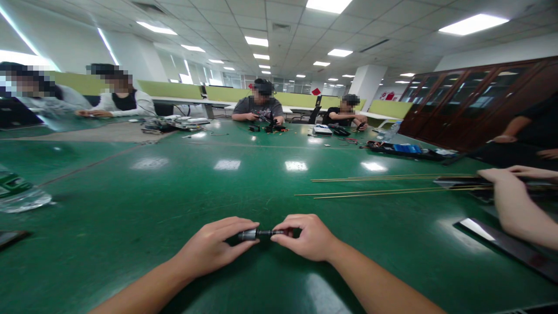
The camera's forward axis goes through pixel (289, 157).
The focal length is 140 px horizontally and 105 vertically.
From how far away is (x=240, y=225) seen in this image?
0.243 meters

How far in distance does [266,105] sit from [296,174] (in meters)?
1.337

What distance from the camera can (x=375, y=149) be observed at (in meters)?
0.918

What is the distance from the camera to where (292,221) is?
26.9cm

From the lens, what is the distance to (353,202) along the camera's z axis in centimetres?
43.7

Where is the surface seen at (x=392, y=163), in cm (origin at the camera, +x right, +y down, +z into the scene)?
(56.2, 4.5, 74.1)

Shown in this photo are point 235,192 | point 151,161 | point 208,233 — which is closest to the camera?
point 208,233

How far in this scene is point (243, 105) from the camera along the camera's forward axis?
4.752 feet

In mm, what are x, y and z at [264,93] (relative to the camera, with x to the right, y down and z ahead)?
(-271, -939, 1482)

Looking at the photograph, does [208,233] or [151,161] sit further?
[151,161]

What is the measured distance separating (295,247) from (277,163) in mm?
453

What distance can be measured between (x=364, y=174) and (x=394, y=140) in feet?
2.546

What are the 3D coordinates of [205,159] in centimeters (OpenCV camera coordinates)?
(-39.3, 1.1, 63.5)

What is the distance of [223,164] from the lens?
1.953 feet

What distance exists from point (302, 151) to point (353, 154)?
318 millimetres

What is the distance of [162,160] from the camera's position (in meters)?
0.603

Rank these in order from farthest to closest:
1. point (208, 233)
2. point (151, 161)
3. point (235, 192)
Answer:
point (151, 161) → point (235, 192) → point (208, 233)

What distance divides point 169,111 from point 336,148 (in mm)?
3355

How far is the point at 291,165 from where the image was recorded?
2.092 feet

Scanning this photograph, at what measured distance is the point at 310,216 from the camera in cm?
27.1

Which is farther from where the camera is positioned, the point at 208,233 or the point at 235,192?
the point at 235,192

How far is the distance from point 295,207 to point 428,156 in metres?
0.986
